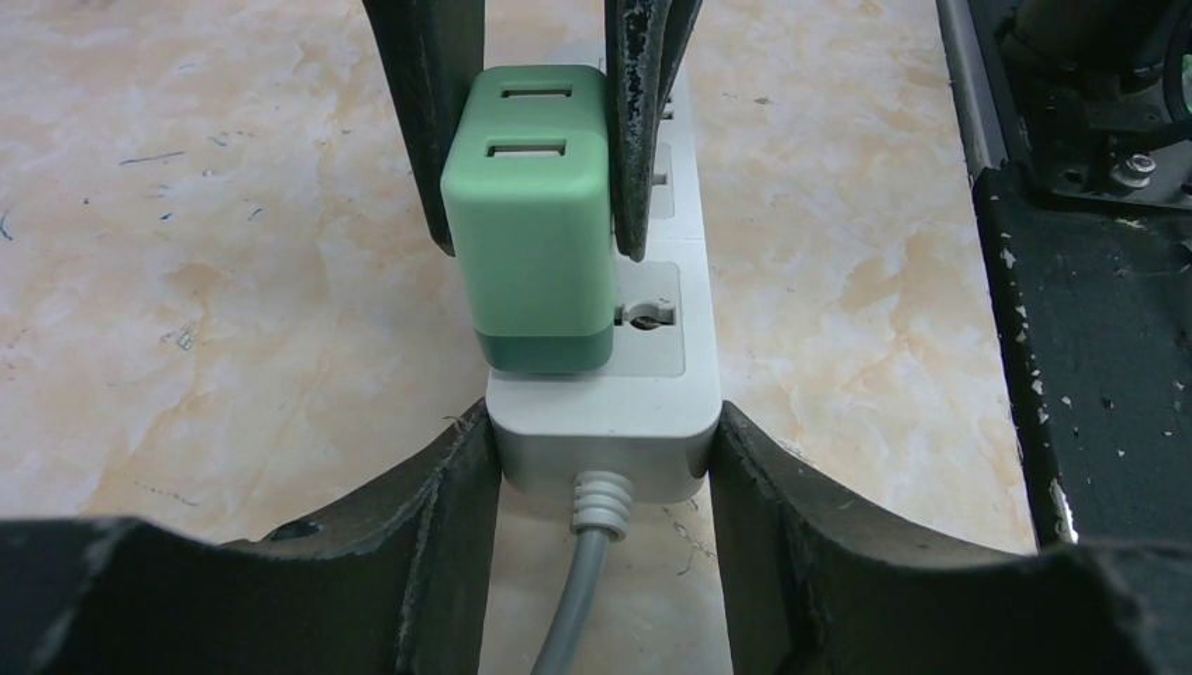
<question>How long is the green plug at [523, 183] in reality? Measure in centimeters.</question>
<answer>5.5 centimeters.</answer>
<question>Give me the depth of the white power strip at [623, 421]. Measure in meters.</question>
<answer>0.120 meters.</answer>
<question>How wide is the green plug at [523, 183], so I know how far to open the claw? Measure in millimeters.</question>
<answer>25 millimeters.</answer>
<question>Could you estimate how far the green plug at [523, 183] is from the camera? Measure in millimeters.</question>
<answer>89 millimeters.</answer>
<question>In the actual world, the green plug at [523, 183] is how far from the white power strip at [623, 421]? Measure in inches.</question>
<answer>2.0 inches.</answer>
